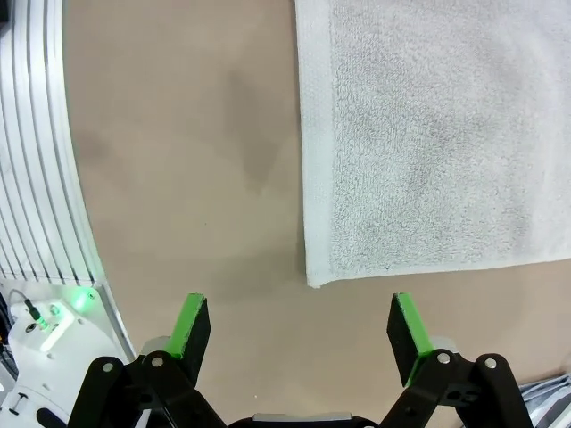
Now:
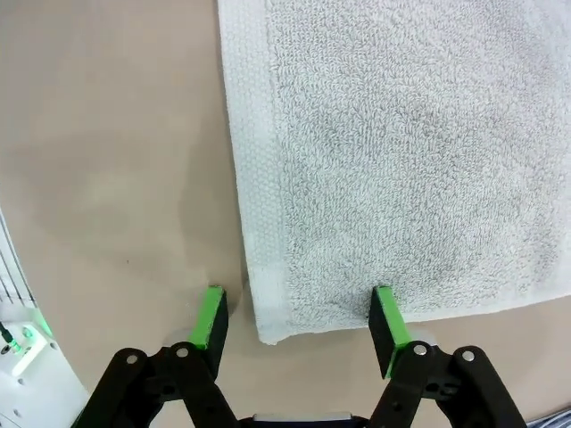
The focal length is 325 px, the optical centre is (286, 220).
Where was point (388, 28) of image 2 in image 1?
[410, 63]
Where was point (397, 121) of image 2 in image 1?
[413, 125]
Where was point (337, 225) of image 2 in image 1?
[370, 195]
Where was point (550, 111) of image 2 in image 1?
[521, 119]
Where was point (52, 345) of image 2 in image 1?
[79, 321]
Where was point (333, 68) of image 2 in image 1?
[373, 88]
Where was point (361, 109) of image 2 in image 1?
[390, 116]
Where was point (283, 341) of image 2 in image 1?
[325, 284]
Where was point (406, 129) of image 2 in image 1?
[419, 131]
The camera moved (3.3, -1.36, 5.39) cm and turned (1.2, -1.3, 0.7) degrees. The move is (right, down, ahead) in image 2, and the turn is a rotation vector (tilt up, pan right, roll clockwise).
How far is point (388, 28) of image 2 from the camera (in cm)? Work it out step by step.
In image 1: (410, 63)
Lens distortion: too large to triangulate
Depth ≈ 10.1 cm
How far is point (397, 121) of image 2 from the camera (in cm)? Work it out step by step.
In image 1: (413, 125)
Lens distortion: too large to triangulate
Depth ≈ 11.5 cm
